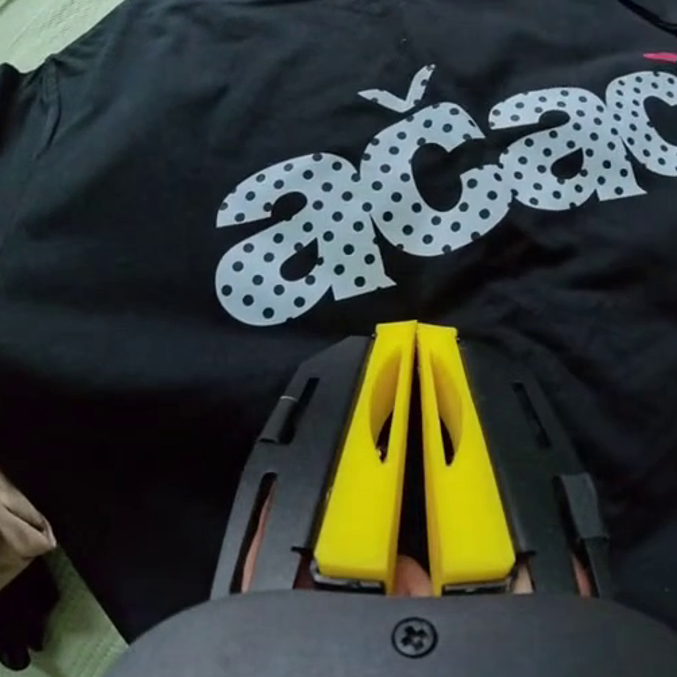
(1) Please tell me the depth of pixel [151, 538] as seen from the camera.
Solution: 17.8 centimeters.
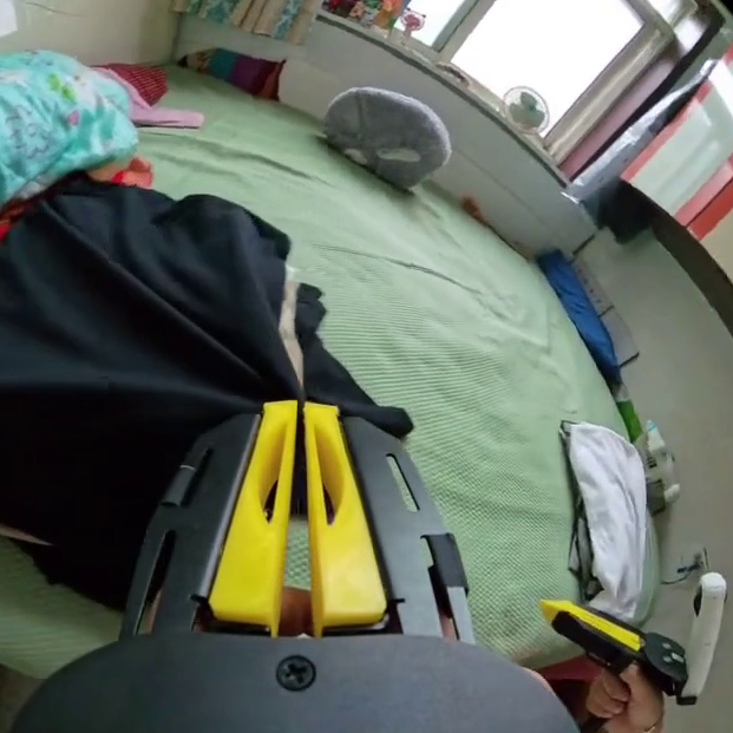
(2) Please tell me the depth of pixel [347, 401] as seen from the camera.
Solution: 39.9 centimeters.
